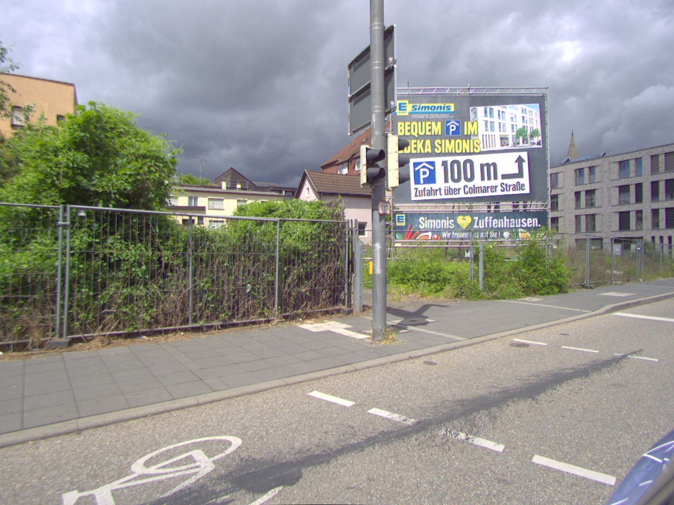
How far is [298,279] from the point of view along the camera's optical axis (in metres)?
9.00

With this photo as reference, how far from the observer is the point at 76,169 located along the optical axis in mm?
6392

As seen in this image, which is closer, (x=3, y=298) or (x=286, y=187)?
(x=3, y=298)

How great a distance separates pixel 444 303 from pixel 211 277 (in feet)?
20.4

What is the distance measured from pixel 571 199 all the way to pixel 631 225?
8893mm

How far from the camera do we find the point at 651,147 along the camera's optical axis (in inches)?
2145

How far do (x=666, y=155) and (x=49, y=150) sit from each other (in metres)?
65.7

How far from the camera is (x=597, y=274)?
17.3 meters

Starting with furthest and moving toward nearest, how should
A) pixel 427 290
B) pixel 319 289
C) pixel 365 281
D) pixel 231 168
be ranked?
1. pixel 231 168
2. pixel 365 281
3. pixel 427 290
4. pixel 319 289

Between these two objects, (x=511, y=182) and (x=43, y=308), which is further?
(x=511, y=182)

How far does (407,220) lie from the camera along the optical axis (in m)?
16.2

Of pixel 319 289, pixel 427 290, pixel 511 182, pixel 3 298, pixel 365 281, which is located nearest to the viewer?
pixel 3 298

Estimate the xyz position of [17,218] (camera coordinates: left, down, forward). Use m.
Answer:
(5.10, -0.53, 6.48)

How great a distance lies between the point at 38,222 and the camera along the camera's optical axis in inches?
271

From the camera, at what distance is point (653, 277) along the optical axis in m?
21.4

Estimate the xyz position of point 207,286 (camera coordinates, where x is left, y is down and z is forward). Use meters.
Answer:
(2.22, 0.56, 7.06)

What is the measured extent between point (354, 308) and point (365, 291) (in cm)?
412

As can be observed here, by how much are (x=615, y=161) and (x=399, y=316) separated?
62.7 m

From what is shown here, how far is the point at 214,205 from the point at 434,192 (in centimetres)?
3813

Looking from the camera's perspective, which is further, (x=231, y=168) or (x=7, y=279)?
(x=231, y=168)

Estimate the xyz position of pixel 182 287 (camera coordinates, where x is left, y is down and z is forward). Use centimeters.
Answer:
(260, 56, 693)

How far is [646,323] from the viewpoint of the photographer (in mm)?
8774

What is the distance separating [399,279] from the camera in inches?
568
